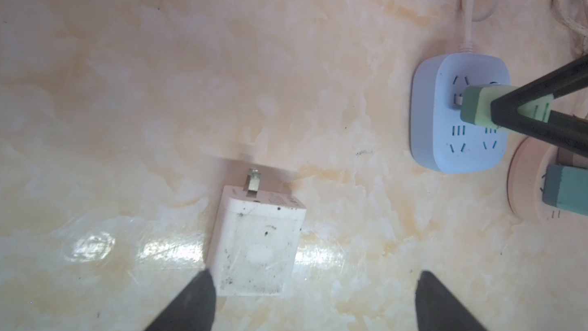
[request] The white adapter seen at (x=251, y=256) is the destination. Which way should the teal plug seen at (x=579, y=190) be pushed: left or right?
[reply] left
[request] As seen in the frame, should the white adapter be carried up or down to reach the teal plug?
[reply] up
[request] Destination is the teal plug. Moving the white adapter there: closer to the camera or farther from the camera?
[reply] farther
